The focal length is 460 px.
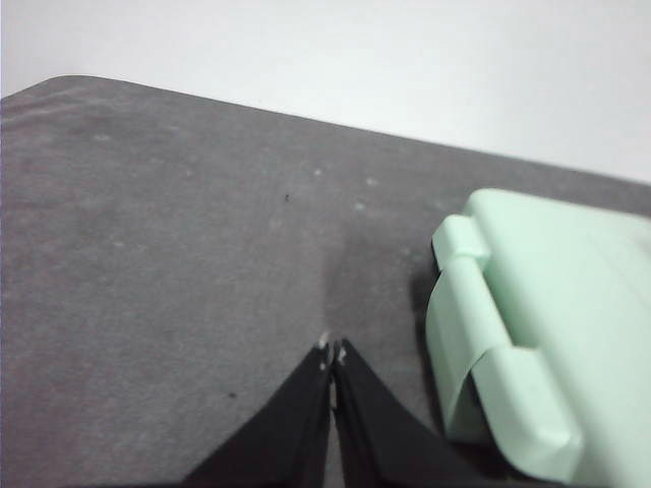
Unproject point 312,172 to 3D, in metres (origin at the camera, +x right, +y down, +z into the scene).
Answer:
(-0.023, -0.082, 0.523)

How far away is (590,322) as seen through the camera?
0.22 meters

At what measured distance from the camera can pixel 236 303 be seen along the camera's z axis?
31.4 cm

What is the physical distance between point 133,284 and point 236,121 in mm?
356

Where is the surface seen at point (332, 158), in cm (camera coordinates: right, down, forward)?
(-0.1, -10.7, 57.1)

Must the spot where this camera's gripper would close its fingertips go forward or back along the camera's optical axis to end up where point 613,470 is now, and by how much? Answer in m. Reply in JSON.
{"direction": "forward", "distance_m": 0.026}

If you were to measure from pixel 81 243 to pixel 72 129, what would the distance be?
22.0 cm

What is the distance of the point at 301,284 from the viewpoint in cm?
34.6

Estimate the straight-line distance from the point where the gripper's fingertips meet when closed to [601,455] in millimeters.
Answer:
112

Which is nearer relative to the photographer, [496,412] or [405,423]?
[405,423]

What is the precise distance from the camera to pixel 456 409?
23.6 centimetres

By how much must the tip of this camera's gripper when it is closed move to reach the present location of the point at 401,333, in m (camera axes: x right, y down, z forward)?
(0.047, 0.035, 0.188)

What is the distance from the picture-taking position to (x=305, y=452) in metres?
0.08

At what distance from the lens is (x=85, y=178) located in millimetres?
412

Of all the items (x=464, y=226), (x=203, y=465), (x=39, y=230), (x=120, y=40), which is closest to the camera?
(x=203, y=465)

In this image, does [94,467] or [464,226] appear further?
[464,226]

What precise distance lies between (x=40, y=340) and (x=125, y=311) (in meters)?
0.05

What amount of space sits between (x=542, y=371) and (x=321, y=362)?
13.4 centimetres

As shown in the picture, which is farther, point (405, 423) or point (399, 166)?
point (399, 166)

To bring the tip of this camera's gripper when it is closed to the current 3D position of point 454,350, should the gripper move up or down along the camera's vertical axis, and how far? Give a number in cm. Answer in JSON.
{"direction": "down", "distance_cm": 2.9}

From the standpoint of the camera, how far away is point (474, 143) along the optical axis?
2.345 ft

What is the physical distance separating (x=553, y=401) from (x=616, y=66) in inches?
25.24

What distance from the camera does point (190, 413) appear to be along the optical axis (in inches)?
9.35

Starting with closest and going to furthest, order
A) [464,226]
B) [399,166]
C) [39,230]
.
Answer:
1. [464,226]
2. [39,230]
3. [399,166]

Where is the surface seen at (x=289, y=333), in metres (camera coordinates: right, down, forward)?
(-0.028, 0.058, 0.299)

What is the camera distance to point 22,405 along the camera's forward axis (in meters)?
0.22

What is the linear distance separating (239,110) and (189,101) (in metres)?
0.07
